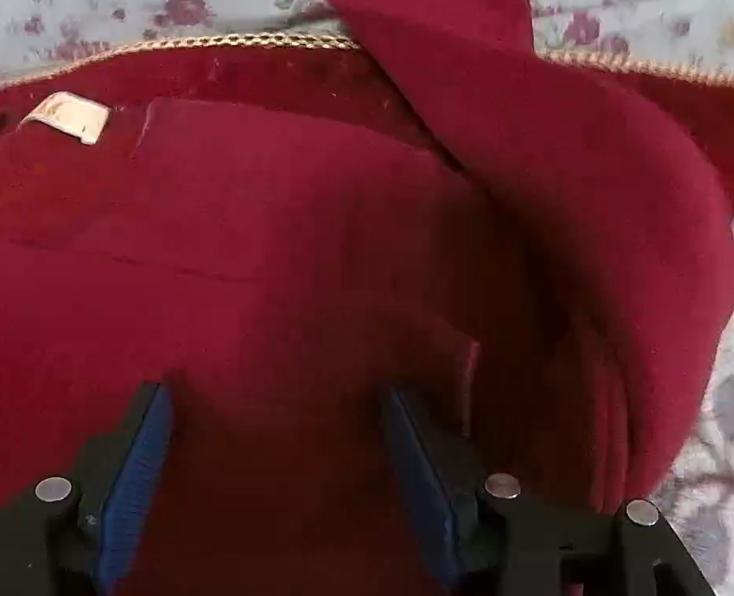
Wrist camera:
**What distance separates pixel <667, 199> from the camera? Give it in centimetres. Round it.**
Its depth is about 11 centimetres.

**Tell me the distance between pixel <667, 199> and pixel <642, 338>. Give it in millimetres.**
It comes to 36 millimetres.

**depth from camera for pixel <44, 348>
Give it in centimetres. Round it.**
12 centimetres, roughly.

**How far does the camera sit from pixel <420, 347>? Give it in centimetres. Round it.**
Close to 13 centimetres.

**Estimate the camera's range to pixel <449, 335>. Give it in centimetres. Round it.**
It's roughly 13 centimetres from the lens.

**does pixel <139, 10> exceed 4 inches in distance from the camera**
yes

